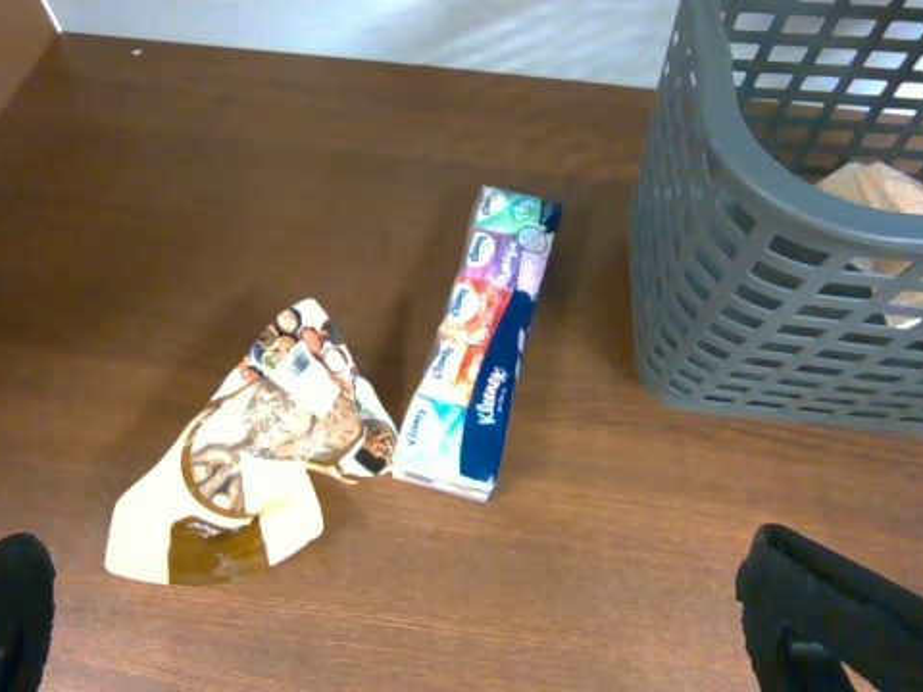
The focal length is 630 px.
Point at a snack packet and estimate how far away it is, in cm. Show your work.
Position in the image: (216, 516)
Edges: (167, 583), (353, 367)
Apparent size = sqrt((353 - 167)**2 + (583 - 367)**2) = 285 px
Physical size ~ 19.3 cm
Depth = focal length * physical size / apparent size = 630 * 19.3 / 285 = 42.7 cm
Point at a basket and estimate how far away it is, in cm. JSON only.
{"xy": [818, 364], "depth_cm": 38.3}
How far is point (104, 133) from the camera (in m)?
0.67
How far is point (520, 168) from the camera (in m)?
0.64
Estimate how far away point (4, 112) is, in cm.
68.5
